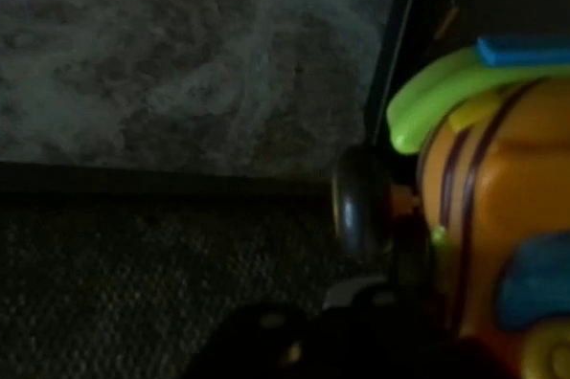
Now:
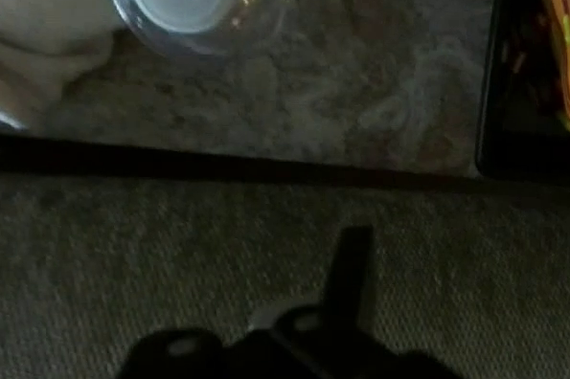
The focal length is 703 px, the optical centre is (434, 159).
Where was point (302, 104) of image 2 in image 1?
[37, 72]
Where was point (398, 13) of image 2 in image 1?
out of view
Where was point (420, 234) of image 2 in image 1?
hidden
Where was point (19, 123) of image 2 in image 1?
out of view
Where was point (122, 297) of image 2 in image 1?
out of view
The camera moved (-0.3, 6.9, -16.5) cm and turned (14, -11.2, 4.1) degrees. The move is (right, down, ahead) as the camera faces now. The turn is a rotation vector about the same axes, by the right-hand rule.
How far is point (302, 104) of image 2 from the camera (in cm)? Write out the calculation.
Same point in image 1: (37, 72)
Lens distortion: small
With the camera's turn undone = (37, 72) rotated by (-14, 11.2, -4.1) degrees = (202, 267)
Parallax in y = 267 − 104 = 163 px
Pixels from centre = 267 − 159 = 108 px
Depth = (focal length × move down − pixels from centre × move ahead) ÷ parallax = (703 × 6.9 − 108 × (-16.5)) ÷ 163 = (4850.7 − (-1782)) ÷ 163 = 6632.7 ÷ 163 = 40.7 cm
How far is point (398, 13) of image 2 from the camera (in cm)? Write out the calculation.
Same point in image 1: out of view, so can't triangulate
Estimated depth ≈ 40.0 cm
